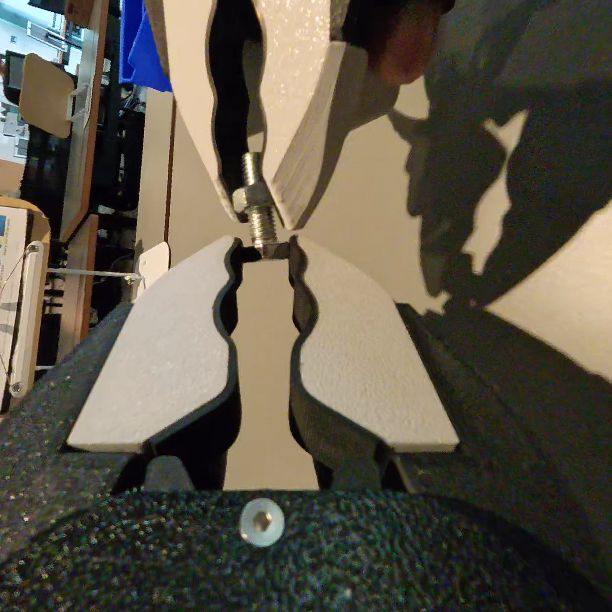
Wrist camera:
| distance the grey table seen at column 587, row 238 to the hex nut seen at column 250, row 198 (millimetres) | 130 |
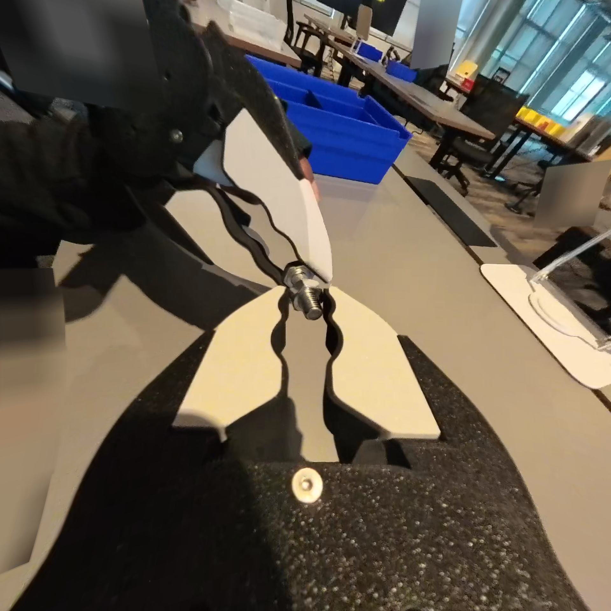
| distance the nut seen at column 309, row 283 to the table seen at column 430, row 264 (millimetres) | 342 |
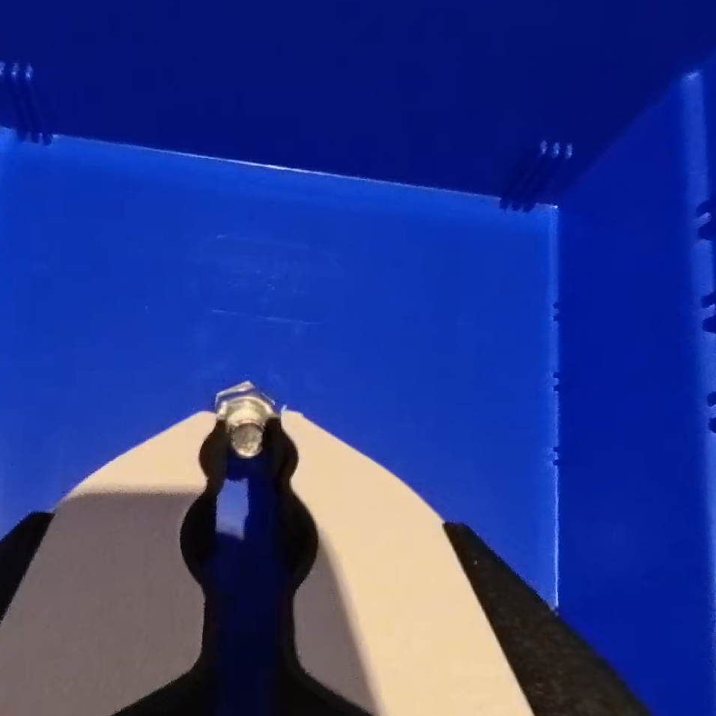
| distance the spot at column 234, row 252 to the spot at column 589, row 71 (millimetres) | 102 |
